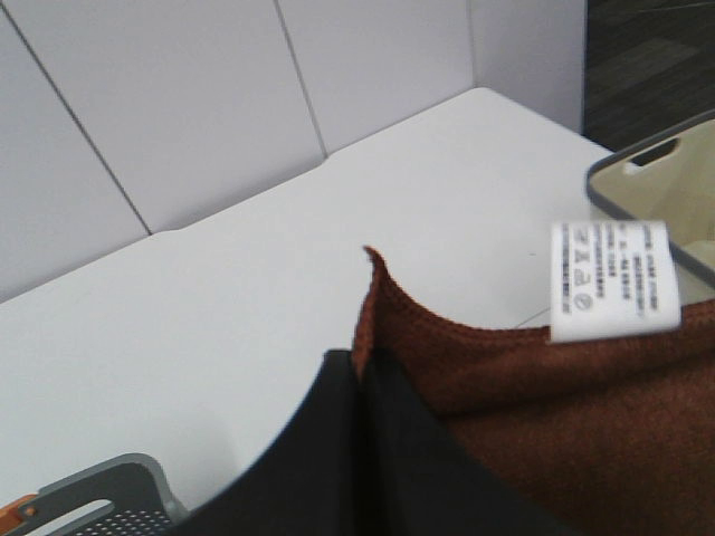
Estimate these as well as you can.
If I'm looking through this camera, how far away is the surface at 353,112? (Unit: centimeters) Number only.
117.5

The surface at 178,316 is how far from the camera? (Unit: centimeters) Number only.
92.4

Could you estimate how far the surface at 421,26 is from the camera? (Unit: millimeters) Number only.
1152

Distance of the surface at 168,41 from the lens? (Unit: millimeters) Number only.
933

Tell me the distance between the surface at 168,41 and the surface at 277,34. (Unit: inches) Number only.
7.6

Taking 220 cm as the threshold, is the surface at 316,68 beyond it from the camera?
no

